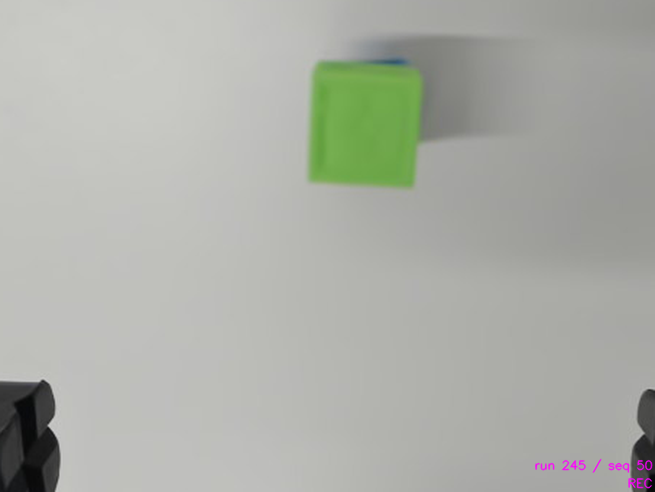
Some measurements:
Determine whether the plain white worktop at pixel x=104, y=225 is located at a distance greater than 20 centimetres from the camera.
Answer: Yes
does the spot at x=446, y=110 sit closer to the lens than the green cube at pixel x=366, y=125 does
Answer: No
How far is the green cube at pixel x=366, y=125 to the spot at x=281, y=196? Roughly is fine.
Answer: Approximately 14 centimetres
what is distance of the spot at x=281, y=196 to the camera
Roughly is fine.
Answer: Approximately 48 centimetres
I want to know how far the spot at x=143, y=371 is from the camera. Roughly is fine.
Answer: Approximately 53 centimetres
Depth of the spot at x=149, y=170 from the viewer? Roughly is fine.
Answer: Approximately 48 centimetres
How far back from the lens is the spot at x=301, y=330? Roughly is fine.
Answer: Approximately 51 centimetres
